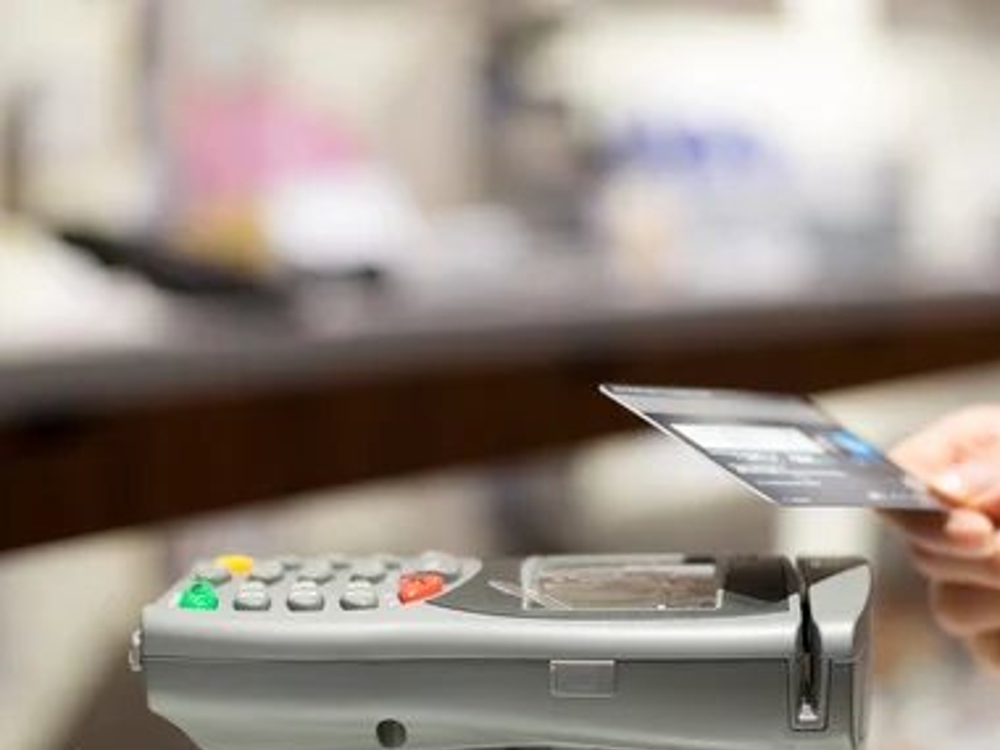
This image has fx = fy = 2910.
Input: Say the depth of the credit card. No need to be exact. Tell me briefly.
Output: Somewhere near 694 mm.
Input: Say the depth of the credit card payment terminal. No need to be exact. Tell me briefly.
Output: Somewhere near 648 mm.
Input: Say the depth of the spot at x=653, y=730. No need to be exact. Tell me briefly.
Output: Somewhere near 653 mm.
